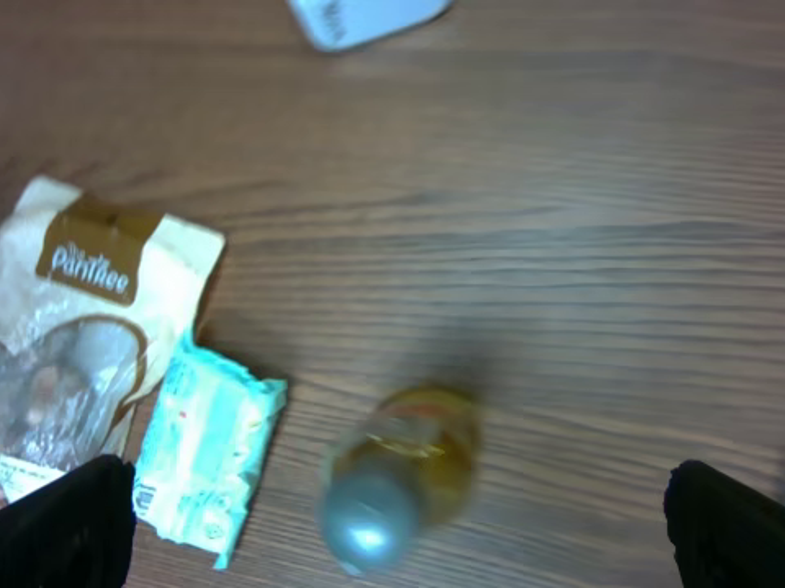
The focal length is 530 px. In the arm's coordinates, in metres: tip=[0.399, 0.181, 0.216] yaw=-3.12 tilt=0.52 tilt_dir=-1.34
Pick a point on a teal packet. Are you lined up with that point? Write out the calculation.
Teal packet: pixel (198, 467)
Where the gripper would land: (459, 380)
Gap right in the image: about -0.151 m
Gap up in the image: about -0.053 m
Image right, in the arm's axes = (cos(yaw), sin(yaw)) = (cos(-3.12), sin(-3.12)) = (-1.000, -0.022)
Image up, in the arm's axes = (-sin(yaw), cos(yaw)) = (0.022, -1.000)
Move = gap right * image right + gap up * image up = -0.151 * (-1.000, -0.022) + (-0.053) * (0.022, -1.000) = (0.150, 0.056) m
Goal = tip + move = (0.399, 0.181) + (0.150, 0.056) = (0.549, 0.237) m
Length of the move = sqrt(0.150^2 + 0.056^2) = 0.160 m
Lined up (within 0.02 m)? 0.160 >= 0.02, so no
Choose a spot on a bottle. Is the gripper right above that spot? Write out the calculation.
Bottle: pixel (398, 467)
Where the gripper would land: (459, 380)
Gap right in the image: about -0.012 m
Gap up in the image: about -0.014 m
Image right, in the arm's axes = (cos(yaw), sin(yaw)) = (cos(-3.12), sin(-3.12)) = (-1.000, -0.022)
Image up, in the arm's axes = (-sin(yaw), cos(yaw)) = (0.022, -1.000)
Move = gap right * image right + gap up * image up = -0.012 * (-1.000, -0.022) + (-0.014) * (0.022, -1.000) = (0.012, 0.014) m
Goal = tip + move = (0.399, 0.181) + (0.012, 0.014) = (0.411, 0.195) m
Length of the move = sqrt(0.012^2 + 0.014^2) = 0.018 m
Lined up (within 0.02 m)? 0.018 < 0.02, so yes
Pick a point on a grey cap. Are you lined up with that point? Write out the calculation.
Grey cap: pixel (373, 508)
Where the gripper would land: (459, 380)
Gap right in the image: about -0.017 m
Gap up in the image: about -0.022 m
Image right, in the arm's axes = (cos(yaw), sin(yaw)) = (cos(-3.12), sin(-3.12)) = (-1.000, -0.022)
Image up, in the arm's axes = (-sin(yaw), cos(yaw)) = (0.022, -1.000)
Move = gap right * image right + gap up * image up = -0.017 * (-1.000, -0.022) + (-0.022) * (0.022, -1.000) = (0.017, 0.022) m
Goal = tip + move = (0.399, 0.181) + (0.017, 0.022) = (0.416, 0.203) m
Length of the move = sqrt(0.017^2 + 0.022^2) = 0.028 m
Lined up (within 0.02 m)? 0.028 >= 0.02, so no
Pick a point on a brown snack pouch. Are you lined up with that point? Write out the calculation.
Brown snack pouch: pixel (100, 270)
Where the gripper would land: (459, 380)
Gap right in the image: about -0.228 m
Gap up in the image: about 0.067 m
Image right, in the arm's axes = (cos(yaw), sin(yaw)) = (cos(-3.12), sin(-3.12)) = (-1.000, -0.022)
Image up, in the arm's axes = (-sin(yaw), cos(yaw)) = (0.022, -1.000)
Move = gap right * image right + gap up * image up = -0.228 * (-1.000, -0.022) + 0.067 * (0.022, -1.000) = (0.229, -0.062) m
Goal = tip + move = (0.399, 0.181) + (0.229, -0.062) = (0.628, 0.119) m
Length of the move = sqrt(0.229^2 + (-0.062)^2) = 0.237 m
Lined up (within 0.02 m)? 0.237 >= 0.02, so no
